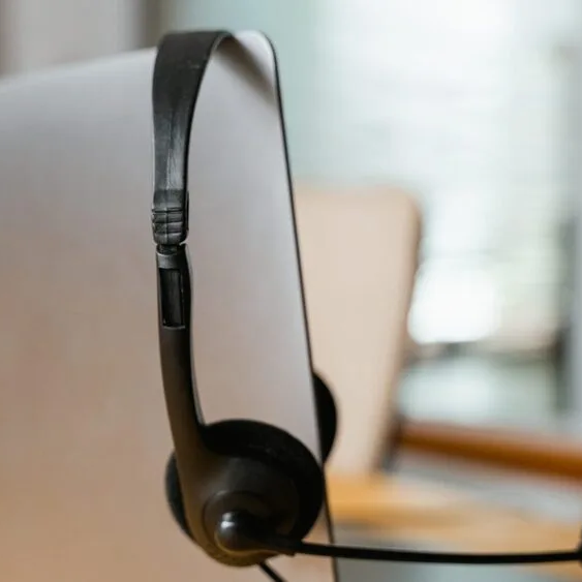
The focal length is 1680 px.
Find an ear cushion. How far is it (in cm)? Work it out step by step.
Position in the image: (263, 453)
Endpoints: (172, 455), (323, 476)
Span in pixels = √((323 - 172)² + (476 - 455)²) = 152 px
Real span ≈ 5.5 cm
Distance from the camera = focal length × real span / span in pixels = 1680 × 5.5 / 152 = 60.8 cm
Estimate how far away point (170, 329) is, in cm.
59.9
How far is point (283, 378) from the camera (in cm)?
60.8
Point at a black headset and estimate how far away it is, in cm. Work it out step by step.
Position in the image: (226, 445)
Endpoints: (160, 43), (255, 560)
Span in pixels = √((255 - 160)² + (560 - 43)²) = 526 px
Real span ≈ 18.9 cm
Distance from the camera = focal length × real span / span in pixels = 1680 × 18.9 / 526 = 60.4 cm
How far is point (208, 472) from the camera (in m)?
0.610
